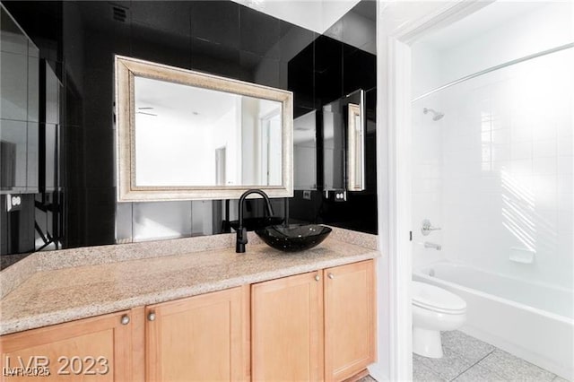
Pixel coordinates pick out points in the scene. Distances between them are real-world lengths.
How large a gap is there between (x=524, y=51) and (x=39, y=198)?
12.1 feet

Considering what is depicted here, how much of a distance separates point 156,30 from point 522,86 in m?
3.04

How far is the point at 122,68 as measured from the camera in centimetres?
136

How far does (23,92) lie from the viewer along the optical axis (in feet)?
3.62

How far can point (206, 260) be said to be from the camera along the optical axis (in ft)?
4.51

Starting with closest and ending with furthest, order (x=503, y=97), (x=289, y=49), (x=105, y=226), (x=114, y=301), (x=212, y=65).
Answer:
(x=114, y=301) → (x=105, y=226) → (x=212, y=65) → (x=289, y=49) → (x=503, y=97)

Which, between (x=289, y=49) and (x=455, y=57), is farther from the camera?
(x=455, y=57)

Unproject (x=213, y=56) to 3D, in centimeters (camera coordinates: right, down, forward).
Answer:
(-49, -90, 164)

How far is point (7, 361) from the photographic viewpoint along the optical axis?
0.76 metres

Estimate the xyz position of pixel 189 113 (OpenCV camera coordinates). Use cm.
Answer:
(-62, -49, 156)

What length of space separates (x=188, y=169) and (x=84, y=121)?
0.56m

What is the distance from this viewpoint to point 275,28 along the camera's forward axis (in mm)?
1887

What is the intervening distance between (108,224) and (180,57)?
1080mm

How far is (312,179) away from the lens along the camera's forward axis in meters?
2.06

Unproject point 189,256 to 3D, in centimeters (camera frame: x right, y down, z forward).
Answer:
(-58, 39, 145)

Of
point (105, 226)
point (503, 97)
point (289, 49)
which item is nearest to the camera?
point (105, 226)

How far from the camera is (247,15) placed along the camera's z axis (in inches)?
69.7

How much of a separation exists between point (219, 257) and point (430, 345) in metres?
1.71

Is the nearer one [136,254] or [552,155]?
[136,254]

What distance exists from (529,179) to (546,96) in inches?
28.4

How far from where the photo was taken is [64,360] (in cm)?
83

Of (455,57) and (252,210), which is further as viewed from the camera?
(455,57)

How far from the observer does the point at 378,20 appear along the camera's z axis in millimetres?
1597
